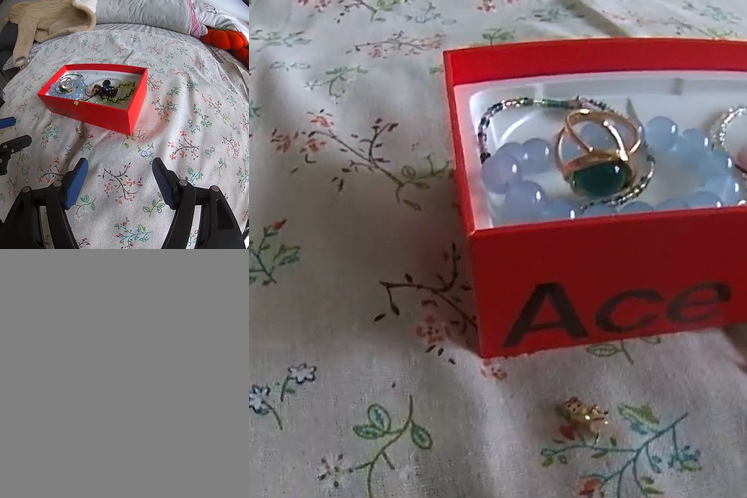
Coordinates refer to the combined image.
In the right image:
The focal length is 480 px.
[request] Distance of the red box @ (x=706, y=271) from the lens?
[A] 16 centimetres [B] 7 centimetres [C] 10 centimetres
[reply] [A] 16 centimetres
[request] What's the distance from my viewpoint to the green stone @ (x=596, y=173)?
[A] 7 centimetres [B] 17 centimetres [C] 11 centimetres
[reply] [B] 17 centimetres
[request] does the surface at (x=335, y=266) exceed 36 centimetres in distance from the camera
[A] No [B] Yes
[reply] [A] No
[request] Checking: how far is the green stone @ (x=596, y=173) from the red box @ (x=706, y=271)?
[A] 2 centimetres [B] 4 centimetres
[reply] [B] 4 centimetres
